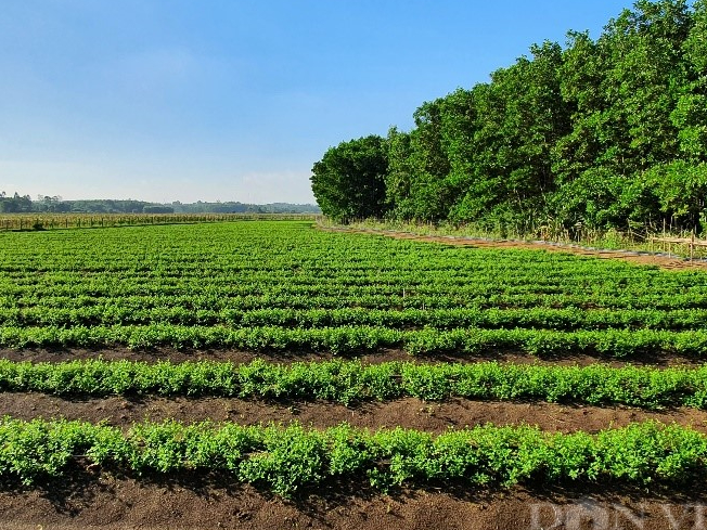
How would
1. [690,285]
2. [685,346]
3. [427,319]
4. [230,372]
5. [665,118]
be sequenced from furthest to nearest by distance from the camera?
[665,118], [690,285], [427,319], [685,346], [230,372]

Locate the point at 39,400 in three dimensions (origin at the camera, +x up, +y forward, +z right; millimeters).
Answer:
(-2739, 9230, -6516)

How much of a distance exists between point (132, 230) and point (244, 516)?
67.5 m

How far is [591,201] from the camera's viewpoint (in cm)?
3851

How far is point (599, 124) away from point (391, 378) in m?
34.8

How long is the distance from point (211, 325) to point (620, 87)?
35222mm

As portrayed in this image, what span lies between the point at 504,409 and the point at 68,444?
25.3ft

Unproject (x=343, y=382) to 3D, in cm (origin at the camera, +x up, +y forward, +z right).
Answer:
(-240, 1002, -32)

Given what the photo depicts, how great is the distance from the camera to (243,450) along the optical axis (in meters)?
7.12

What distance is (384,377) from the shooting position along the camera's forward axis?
10.1 meters

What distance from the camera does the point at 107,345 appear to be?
12610 mm

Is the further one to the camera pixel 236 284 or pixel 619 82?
pixel 619 82

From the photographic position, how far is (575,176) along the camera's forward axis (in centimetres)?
4097

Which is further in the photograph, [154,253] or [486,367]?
[154,253]

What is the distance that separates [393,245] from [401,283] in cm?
2126

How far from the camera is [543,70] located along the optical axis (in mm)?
43825

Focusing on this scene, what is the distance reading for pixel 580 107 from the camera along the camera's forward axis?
3954cm

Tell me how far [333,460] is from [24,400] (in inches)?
270

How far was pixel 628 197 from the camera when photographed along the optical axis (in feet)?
111

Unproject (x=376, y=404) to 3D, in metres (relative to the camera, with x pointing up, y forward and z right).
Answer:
(-2.75, 9.67, 0.36)

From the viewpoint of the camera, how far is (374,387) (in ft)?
32.5

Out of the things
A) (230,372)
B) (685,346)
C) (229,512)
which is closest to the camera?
(229,512)
